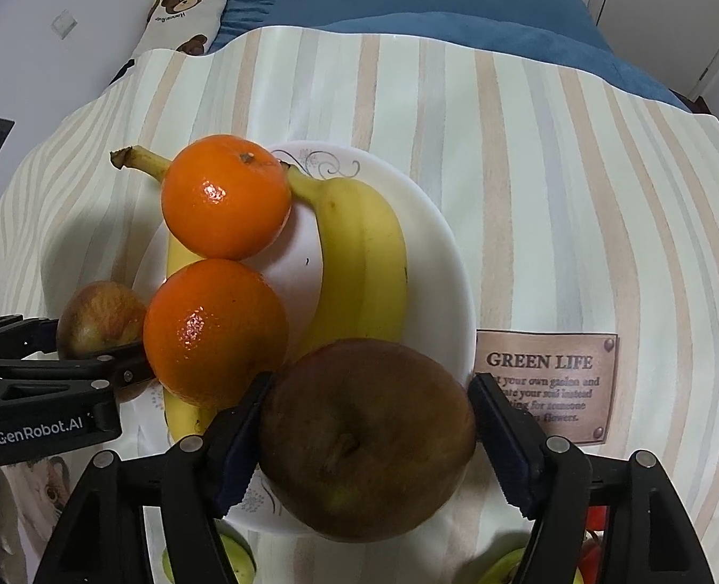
[request] Which is closest to the camera between the spot at <499, 447> and the spot at <251, 86>?
[reply] The spot at <499, 447>
[request] Which is closest to the camera between the spot at <574, 54> and the spot at <645, 389>?
[reply] The spot at <645, 389>
[request] Which is closest to the camera between the spot at <447, 273> and the spot at <367, 475>?
[reply] The spot at <367, 475>
[request] How far is the spot at <251, 86> to the spot at <311, 398>? Report lengths in meters.
[reply] 0.192 m
[request] please estimate depth for the spot at <311, 398>
Report lengths in meters.
[reply] 0.080 m
